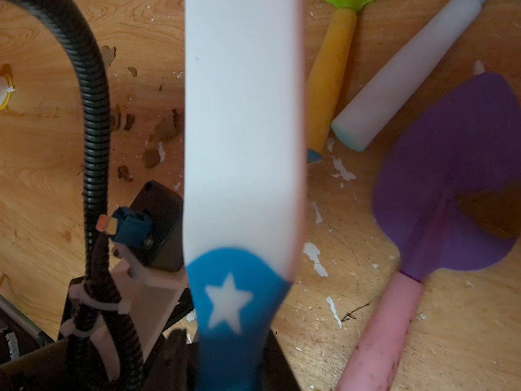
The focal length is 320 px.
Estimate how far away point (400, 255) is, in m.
0.200
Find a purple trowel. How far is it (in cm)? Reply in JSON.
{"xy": [456, 176], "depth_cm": 18.7}
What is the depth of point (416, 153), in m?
0.197
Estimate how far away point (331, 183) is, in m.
0.229
